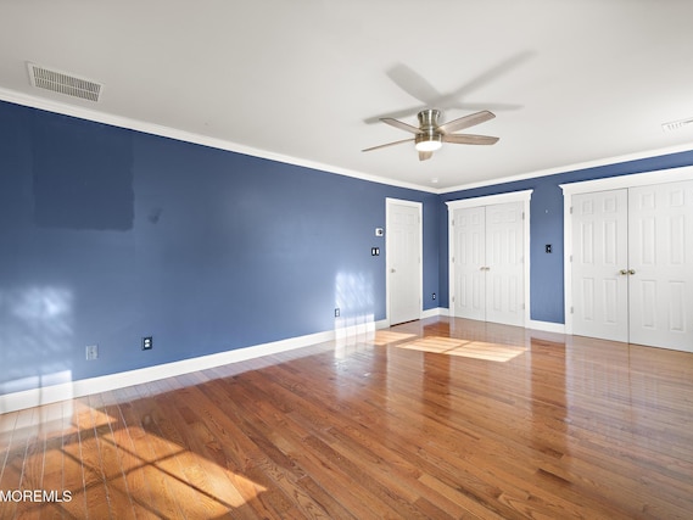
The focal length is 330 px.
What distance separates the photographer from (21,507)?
168 centimetres

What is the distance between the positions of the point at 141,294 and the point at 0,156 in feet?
5.11

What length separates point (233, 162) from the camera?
3968mm

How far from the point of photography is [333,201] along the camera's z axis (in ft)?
16.4

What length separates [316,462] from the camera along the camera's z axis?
206 centimetres

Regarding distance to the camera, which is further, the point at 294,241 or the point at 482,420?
the point at 294,241

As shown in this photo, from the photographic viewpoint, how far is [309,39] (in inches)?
81.3

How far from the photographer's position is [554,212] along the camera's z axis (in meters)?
5.37

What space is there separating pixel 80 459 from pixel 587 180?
6485mm

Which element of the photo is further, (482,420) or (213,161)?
(213,161)

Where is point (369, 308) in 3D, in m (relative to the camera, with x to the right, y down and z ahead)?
(0.37, 0.81, 5.51)

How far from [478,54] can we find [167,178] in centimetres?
308

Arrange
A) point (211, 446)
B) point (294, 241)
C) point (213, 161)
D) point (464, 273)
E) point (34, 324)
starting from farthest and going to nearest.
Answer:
point (464, 273) → point (294, 241) → point (213, 161) → point (34, 324) → point (211, 446)

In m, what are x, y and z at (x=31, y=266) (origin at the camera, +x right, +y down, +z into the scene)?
(-2.68, 0.05, 2.77)

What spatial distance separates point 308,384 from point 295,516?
5.46 feet

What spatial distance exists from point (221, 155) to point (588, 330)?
225 inches

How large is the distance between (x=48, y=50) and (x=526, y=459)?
4.03 metres

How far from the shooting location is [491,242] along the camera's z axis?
20.1 feet

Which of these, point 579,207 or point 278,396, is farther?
point 579,207

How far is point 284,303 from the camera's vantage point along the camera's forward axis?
4421 mm

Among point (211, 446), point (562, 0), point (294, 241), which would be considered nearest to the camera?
point (562, 0)

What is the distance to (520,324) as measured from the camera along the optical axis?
5.79 metres

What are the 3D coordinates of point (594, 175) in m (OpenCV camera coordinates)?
(3.64, -1.23, 4.97)
